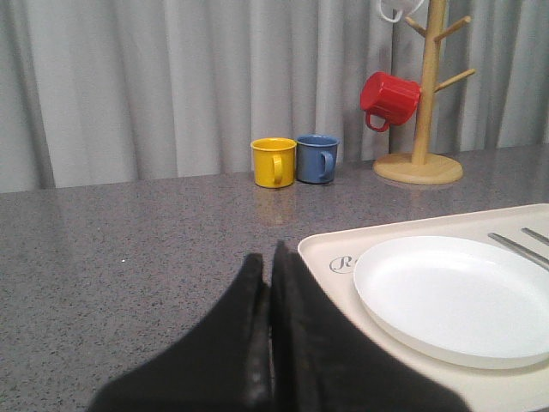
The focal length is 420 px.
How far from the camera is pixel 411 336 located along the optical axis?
32.5 centimetres

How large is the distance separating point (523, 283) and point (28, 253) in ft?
1.773

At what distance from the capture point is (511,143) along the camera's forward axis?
88.9 centimetres

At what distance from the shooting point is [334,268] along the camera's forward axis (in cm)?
45.5

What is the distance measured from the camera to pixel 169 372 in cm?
6.2

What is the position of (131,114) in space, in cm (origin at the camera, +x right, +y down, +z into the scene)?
(-24.2, -12.2, 71.1)

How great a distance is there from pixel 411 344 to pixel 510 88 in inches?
27.83

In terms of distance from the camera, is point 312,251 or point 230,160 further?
point 230,160

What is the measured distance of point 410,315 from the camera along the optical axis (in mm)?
375

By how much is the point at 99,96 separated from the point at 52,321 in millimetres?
404

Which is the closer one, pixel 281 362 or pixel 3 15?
pixel 281 362

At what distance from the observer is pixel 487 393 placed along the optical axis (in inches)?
11.67

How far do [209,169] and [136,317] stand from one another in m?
0.410

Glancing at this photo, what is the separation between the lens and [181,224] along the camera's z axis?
573 millimetres

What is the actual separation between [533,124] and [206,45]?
693 mm

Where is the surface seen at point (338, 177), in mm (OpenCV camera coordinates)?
(112, -17, 743)

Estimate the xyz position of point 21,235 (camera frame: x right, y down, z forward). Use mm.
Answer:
(-329, 63, 549)

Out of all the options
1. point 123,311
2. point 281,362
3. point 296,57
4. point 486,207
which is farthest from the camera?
point 296,57

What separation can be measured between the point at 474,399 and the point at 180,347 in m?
0.295

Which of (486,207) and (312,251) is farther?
(486,207)

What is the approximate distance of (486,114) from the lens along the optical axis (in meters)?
0.872

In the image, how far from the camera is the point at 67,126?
2.234ft

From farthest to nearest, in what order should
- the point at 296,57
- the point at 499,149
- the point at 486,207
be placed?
the point at 499,149 → the point at 296,57 → the point at 486,207
